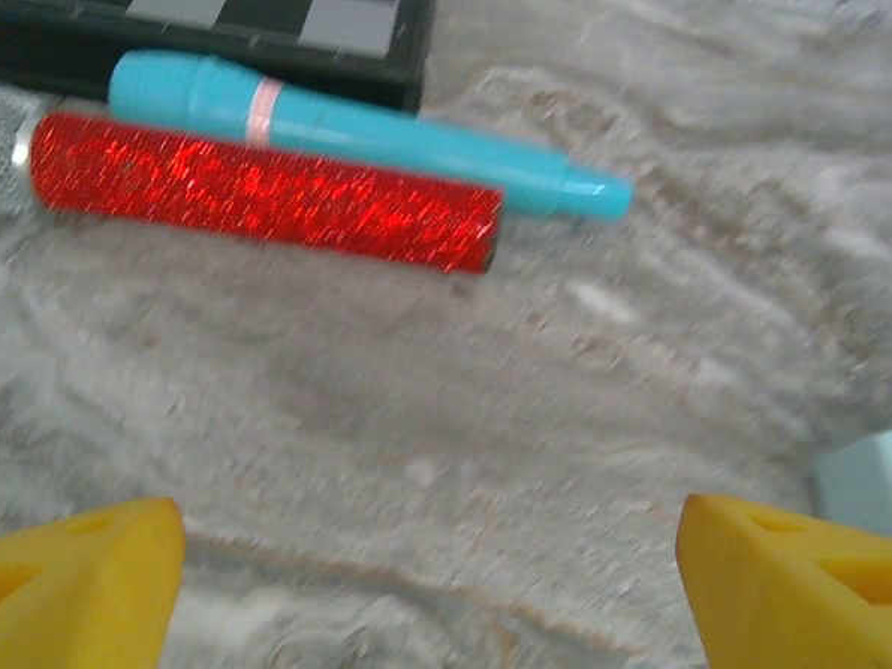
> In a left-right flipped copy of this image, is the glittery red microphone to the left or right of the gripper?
right
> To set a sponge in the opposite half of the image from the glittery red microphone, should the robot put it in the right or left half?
right
